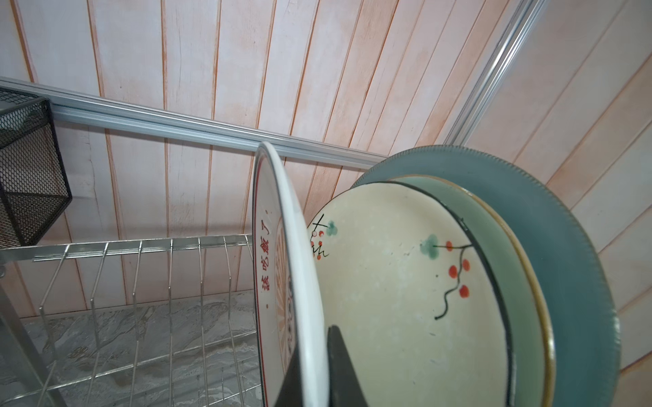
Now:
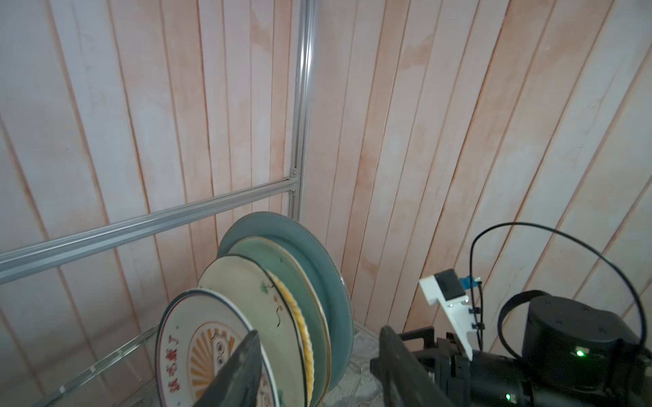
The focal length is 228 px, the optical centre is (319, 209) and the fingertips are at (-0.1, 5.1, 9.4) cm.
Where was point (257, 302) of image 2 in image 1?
[406, 263]
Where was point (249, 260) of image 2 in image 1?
[419, 192]
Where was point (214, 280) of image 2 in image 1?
[344, 213]
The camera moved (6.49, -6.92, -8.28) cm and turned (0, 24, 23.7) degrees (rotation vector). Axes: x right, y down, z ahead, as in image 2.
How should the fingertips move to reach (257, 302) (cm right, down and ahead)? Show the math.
Match in image 1: (406, 263)
Lens distortion: small
Without the rotation = (406, 263) rotated by (0, -24, -23.7) degrees = (322, 241)
Shift in x = 322 − 257 = 65 px
Pixels from centre = 322 − 319 = 3 px
Depth = (focal length × move right − pixels from centre × move ahead) / shift = (228 × 6.49 − 3 × (-8.28)) / 65 = (1479.72 − (-24.84)) / 65 = 1504.56 / 65 = 23.1 cm
Right of the camera ≈ -6.2 cm
Down from the camera ≈ 8.7 cm
From the fingertips = (right, down, depth) − fingertips = (-6.2, 8.7, 23.1) − (-0.1, 5.1, 9.4) = (-6.1, 3.6, 13.7) cm
Would the fingertips close on that exact spot? no
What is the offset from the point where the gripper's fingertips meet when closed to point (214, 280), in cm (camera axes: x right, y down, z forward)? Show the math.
Match in image 1: (344, 213)
Lens distortion: small, but non-square pixels can throw off triangulation
Depth by eye ≈ 25.5 cm
Right of the camera ≈ -11.7 cm
Down from the camera ≈ 7.4 cm
From the fingertips = (right, down, depth) − fingertips = (-11.7, 7.4, 25.5) − (-0.1, 5.1, 9.4) = (-11.6, 2.3, 16.1) cm
Would the fingertips close on that exact spot? no
